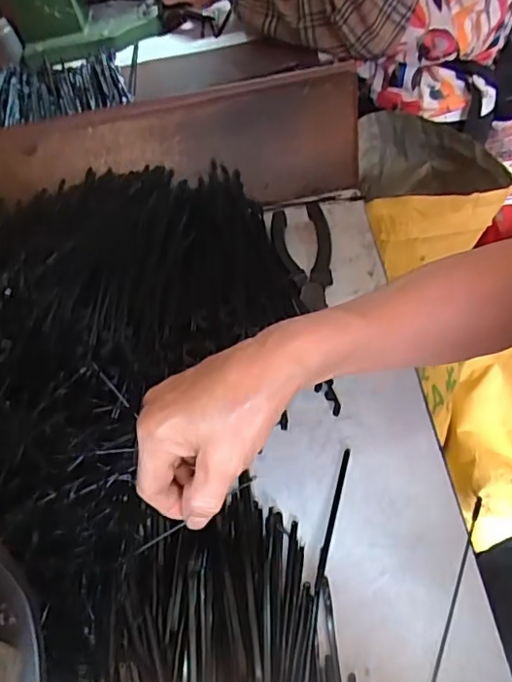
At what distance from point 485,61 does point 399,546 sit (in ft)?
2.527

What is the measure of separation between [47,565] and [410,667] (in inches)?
8.56

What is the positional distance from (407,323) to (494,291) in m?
0.065

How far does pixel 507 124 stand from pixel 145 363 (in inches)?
33.73

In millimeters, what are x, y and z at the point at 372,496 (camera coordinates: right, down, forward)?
(77, 103, 365)

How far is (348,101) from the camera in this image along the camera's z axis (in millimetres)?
513

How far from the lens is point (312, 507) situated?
1.203 feet

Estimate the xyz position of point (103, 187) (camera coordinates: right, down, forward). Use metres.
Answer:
(-0.132, -0.132, 0.524)

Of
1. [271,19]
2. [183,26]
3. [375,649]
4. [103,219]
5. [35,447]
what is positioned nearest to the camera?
[375,649]

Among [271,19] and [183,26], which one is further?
[183,26]

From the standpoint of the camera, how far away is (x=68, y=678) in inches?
12.52

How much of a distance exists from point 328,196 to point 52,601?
422mm

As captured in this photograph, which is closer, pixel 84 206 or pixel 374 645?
pixel 374 645

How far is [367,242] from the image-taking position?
519 millimetres

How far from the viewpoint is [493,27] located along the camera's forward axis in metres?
0.789

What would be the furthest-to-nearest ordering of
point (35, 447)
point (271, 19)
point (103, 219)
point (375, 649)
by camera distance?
point (271, 19)
point (103, 219)
point (35, 447)
point (375, 649)

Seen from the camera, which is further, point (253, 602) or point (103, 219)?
point (103, 219)

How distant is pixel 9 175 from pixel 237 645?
0.457m

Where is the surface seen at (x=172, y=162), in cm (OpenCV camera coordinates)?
(-7.4, -16.0, 54.1)

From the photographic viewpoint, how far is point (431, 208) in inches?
22.84

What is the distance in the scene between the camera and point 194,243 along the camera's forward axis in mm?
487

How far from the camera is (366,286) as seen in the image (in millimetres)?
488

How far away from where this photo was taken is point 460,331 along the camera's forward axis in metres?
0.340
